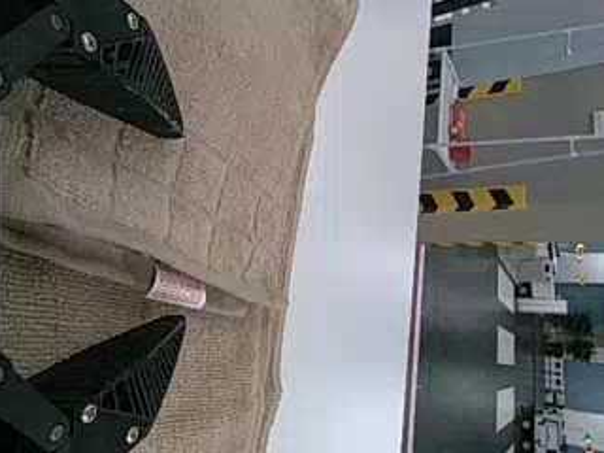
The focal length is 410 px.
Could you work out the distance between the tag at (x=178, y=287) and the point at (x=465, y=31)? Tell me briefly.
Best guess: 2.65 metres.
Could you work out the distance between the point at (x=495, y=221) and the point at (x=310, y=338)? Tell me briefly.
Best guess: 2.18 metres.
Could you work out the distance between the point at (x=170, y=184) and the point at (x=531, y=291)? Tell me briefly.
Best guess: 9.30 metres.
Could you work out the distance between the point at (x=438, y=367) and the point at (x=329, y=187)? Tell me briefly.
Best guess: 3.50 metres.
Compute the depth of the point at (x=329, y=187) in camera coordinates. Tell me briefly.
Approximately 0.34 metres.
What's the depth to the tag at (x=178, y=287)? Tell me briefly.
0.19 metres from the camera.
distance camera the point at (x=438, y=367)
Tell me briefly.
Approximately 3.41 metres.
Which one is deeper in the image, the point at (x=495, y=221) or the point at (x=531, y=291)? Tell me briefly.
The point at (x=531, y=291) is further away.
